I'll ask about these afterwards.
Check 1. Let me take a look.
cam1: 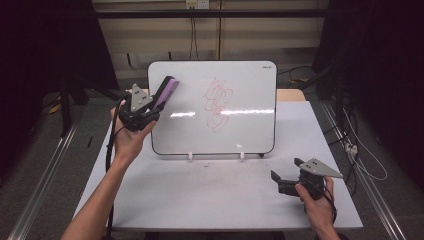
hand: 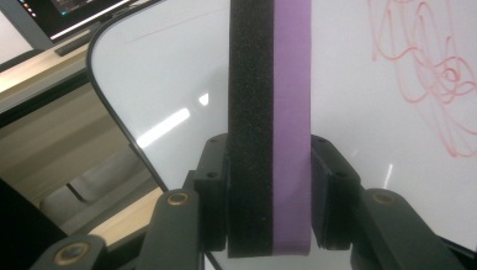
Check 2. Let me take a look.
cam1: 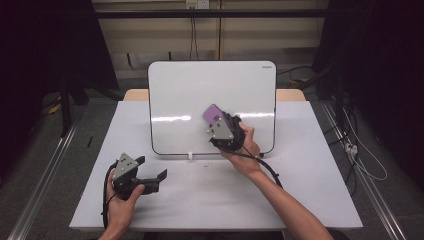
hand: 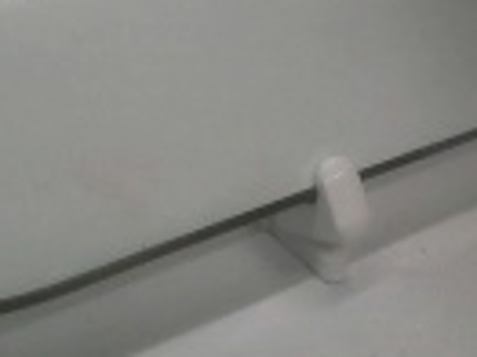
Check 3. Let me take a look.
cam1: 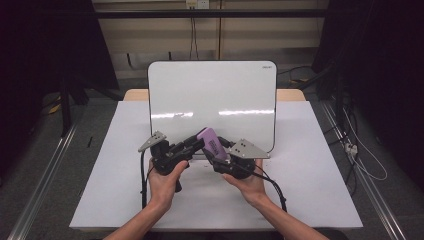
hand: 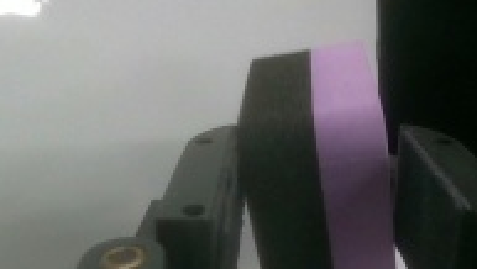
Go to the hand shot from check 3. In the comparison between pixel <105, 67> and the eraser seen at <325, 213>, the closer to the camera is the eraser seen at <325, 213>.
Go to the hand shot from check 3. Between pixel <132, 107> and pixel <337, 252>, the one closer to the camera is pixel <337, 252>.
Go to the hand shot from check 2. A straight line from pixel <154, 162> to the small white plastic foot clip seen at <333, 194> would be 5 cm long.
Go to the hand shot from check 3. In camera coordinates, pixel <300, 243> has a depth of 11 cm.
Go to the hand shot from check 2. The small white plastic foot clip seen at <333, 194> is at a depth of 21 cm.
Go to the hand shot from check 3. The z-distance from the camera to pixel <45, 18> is 18 cm.
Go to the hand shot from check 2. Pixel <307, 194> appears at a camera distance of 21 cm.
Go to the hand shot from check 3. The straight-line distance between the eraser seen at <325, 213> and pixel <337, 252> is 1 cm.
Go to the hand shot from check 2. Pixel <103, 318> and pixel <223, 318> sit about 3 cm from each other.
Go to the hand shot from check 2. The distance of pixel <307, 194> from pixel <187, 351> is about 5 cm.
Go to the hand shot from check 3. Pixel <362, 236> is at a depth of 11 cm.
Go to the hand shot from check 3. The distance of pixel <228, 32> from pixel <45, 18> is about 9 cm.
